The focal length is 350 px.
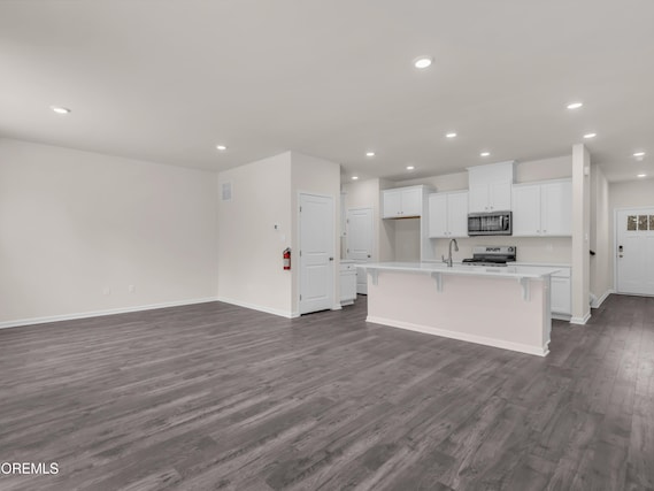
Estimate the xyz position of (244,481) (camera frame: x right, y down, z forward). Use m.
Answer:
(-0.44, 1.25, 1.83)

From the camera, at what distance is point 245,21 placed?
2.35 meters

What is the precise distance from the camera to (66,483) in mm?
1771

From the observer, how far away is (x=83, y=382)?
3.09m

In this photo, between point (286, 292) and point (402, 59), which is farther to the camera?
point (286, 292)

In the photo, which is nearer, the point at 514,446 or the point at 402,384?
the point at 514,446

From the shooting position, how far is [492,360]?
12.5 feet

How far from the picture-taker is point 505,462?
2.06m

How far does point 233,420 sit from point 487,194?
605cm

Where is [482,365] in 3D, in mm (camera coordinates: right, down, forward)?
(1593, 1231, 3659)

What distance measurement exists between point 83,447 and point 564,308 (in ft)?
21.1

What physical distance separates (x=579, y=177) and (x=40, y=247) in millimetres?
8400

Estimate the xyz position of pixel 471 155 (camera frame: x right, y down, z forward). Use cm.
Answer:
(249, -155, 612)

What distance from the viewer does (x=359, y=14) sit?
2.31 meters

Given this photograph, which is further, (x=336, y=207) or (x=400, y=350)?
(x=336, y=207)

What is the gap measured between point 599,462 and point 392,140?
4231mm

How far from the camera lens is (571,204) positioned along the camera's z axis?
5.73m

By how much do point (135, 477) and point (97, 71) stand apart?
10.4 feet

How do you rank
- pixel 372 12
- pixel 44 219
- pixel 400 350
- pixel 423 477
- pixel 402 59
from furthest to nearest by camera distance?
pixel 44 219, pixel 400 350, pixel 402 59, pixel 372 12, pixel 423 477

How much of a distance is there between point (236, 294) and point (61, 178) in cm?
356

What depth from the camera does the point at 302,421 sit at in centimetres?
247

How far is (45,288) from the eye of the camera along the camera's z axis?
5260 mm

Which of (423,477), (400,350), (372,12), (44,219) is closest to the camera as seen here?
(423,477)
